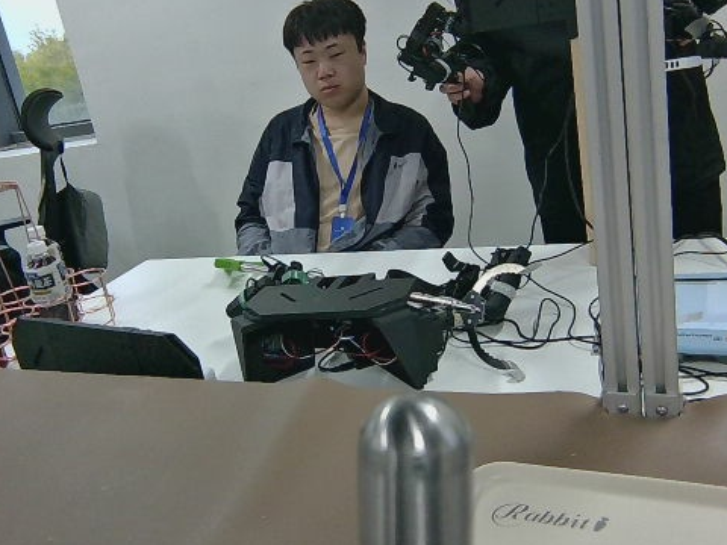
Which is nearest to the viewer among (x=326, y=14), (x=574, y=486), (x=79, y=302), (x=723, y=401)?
(x=574, y=486)

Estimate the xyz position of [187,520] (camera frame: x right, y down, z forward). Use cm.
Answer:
(-15.8, 22.1, 63.7)

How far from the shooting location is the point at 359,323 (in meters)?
0.982

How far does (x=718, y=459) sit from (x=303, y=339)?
0.602m

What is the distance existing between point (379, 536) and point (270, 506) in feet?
1.755

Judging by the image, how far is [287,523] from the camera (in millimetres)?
608

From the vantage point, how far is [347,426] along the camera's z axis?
28.57 inches

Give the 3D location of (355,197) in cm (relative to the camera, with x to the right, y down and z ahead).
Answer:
(-2.1, -19.1, 177.4)

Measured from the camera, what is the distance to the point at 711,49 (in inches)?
50.46

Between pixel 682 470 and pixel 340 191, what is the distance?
1.300 m

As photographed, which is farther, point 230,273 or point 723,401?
point 230,273

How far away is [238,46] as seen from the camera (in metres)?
2.733

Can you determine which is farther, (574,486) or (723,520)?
(574,486)

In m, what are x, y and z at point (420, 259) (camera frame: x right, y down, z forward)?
(0.116, -0.027, 1.428)

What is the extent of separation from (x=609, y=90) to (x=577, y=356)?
1.681 ft

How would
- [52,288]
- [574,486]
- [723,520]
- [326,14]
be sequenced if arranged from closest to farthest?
[723,520]
[574,486]
[52,288]
[326,14]

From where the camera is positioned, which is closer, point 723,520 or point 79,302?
point 723,520

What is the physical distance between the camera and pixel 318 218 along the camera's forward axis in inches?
70.17

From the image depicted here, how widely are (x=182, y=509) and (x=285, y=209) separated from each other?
123.1 cm

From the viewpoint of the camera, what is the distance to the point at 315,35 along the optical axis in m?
1.740

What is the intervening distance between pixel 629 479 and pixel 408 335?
400 mm

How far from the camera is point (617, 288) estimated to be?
61.2 centimetres

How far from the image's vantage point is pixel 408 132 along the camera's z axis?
1823 mm
